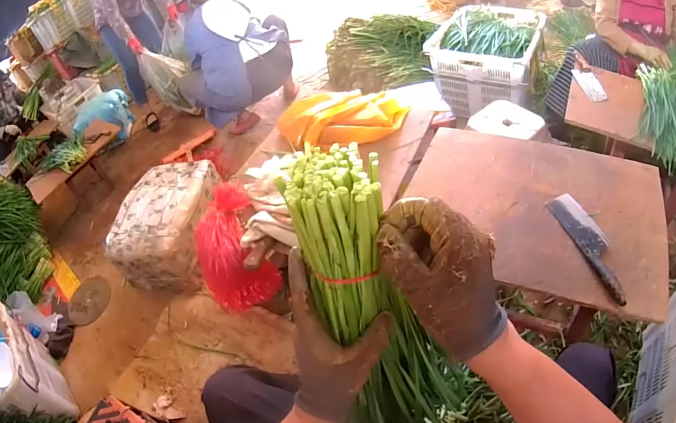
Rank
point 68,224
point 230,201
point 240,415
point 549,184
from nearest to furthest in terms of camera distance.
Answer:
point 240,415 → point 549,184 → point 230,201 → point 68,224

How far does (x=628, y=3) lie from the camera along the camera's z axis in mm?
1073

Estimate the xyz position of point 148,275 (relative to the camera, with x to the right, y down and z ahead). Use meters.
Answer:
(-0.668, 0.233, 1.225)

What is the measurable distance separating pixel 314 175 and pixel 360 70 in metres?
1.552

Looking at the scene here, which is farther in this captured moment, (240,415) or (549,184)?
(549,184)

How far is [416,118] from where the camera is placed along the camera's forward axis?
1087mm

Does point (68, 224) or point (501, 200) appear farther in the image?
point (68, 224)

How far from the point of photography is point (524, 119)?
1.185 metres

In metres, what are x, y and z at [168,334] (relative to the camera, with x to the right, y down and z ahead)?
(-0.585, 0.437, 1.189)

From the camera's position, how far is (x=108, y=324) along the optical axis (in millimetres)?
1279

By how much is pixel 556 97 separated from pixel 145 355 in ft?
6.054

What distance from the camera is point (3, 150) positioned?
217.3cm

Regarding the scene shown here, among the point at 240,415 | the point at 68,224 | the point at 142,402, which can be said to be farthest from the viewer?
the point at 68,224

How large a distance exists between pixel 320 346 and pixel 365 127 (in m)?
0.763

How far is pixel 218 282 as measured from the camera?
3.013ft

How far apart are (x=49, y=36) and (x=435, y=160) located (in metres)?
3.189

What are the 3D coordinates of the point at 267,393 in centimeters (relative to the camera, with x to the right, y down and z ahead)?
(-11.1, 29.9, 57.0)

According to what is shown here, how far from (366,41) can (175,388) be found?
167.4cm

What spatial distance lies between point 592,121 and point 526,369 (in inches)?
36.12

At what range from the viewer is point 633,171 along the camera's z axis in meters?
0.718

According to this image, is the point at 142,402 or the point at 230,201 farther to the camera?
the point at 142,402

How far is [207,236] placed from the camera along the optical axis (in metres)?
0.899

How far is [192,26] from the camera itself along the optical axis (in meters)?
1.686
